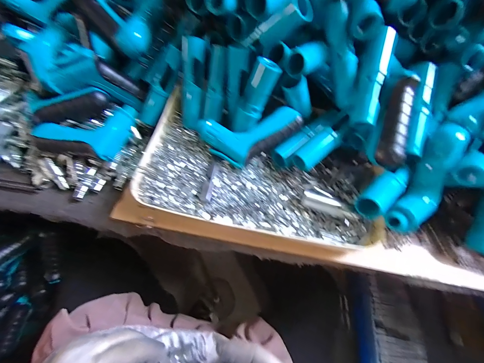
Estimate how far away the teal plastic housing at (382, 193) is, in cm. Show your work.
Edge pixels: (407, 167), (363, 216)
True span ≈ 8.0 cm
Span in pixels = √((407 - 363)² + (216 - 167)²) = 66 px
Focal length ≈ 220 px
Distance = focal length · true span / span in pixels = 220 · 8.0 / 66 = 26.7 cm
